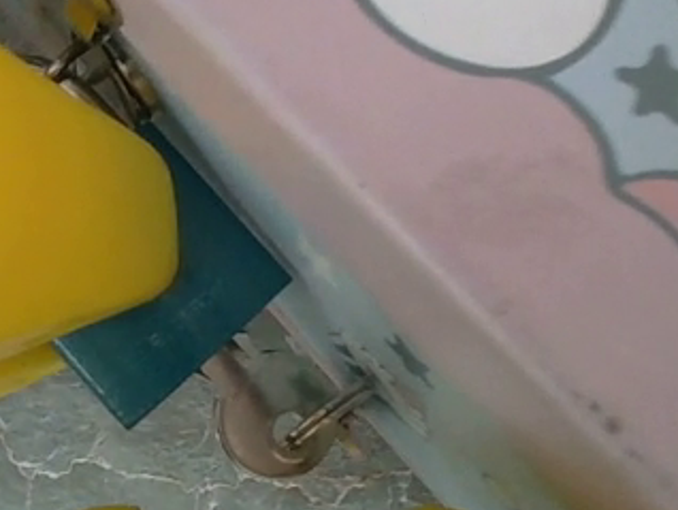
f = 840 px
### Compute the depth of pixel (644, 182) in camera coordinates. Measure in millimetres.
54 millimetres

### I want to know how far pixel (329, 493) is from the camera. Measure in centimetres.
15.9 centimetres

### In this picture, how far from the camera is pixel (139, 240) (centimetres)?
8.3 centimetres

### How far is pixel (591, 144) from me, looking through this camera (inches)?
2.1 inches

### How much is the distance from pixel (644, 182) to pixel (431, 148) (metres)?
0.013 metres

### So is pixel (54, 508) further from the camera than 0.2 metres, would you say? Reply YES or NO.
NO

